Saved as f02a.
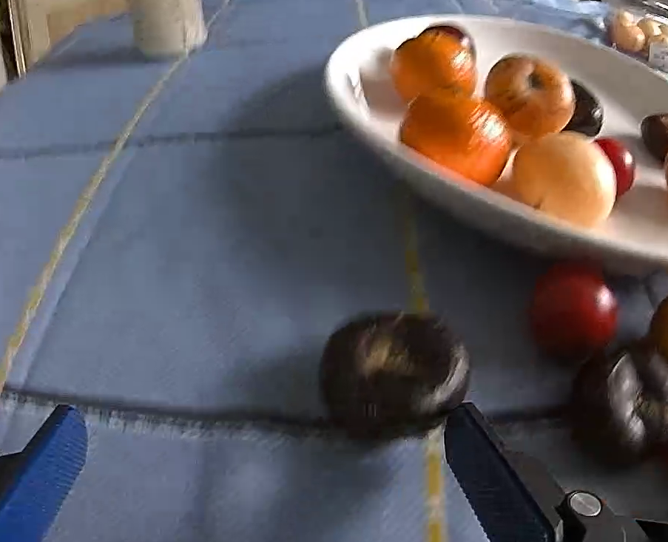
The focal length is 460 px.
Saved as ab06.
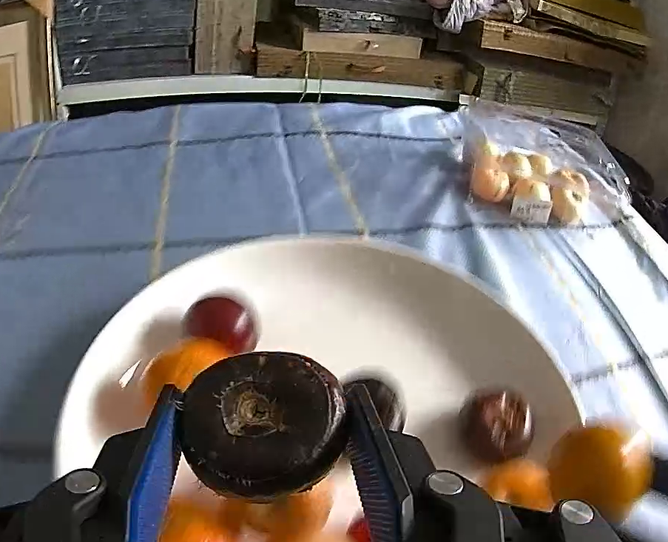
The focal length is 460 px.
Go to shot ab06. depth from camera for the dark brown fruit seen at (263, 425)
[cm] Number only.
10.2
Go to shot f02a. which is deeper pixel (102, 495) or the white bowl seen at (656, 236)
white bowl seen at (656, 236)
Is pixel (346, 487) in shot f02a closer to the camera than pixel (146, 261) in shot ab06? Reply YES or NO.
YES
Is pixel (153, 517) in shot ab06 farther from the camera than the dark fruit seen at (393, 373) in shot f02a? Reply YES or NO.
NO
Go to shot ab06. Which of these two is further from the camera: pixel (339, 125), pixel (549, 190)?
pixel (339, 125)
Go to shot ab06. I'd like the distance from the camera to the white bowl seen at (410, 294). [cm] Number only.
28.3
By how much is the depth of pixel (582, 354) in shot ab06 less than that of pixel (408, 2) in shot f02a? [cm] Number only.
14.6
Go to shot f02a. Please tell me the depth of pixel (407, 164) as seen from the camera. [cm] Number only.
15.8
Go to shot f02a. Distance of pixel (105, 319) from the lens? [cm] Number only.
16.0
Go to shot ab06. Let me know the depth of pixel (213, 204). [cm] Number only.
36.3
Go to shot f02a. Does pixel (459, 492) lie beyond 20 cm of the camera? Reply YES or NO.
NO
